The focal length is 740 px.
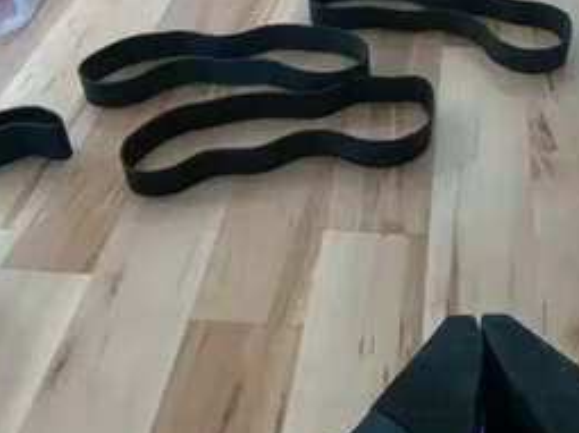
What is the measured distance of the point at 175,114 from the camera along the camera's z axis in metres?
0.360

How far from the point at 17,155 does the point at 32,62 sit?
8.5 cm

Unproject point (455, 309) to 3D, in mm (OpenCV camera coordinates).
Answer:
(63, 35, 273)

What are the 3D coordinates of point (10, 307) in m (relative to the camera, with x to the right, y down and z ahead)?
(-0.104, 0.035, 0.300)

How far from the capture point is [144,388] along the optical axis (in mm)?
266

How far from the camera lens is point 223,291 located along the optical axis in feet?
0.963

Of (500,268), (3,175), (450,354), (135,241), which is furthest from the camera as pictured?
(3,175)

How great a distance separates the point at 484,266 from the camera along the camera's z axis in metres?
0.285

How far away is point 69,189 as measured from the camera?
13.59 inches

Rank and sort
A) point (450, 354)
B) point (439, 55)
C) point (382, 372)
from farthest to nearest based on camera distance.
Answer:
point (439, 55) → point (382, 372) → point (450, 354)

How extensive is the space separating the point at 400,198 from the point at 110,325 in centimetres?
12.7

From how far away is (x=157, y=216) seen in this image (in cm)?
32.7

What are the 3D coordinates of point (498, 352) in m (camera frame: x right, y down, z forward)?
(0.026, 0.017, 0.087)

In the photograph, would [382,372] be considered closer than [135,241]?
Yes

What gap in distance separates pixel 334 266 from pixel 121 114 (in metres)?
0.149

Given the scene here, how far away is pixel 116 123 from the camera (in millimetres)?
376

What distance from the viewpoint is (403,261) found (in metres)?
0.293

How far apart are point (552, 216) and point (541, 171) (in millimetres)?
29

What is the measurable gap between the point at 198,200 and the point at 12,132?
0.090m

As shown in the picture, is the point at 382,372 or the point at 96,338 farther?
the point at 96,338

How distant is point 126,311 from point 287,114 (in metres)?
0.127

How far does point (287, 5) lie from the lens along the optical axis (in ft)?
1.451

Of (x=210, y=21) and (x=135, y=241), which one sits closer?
(x=135, y=241)
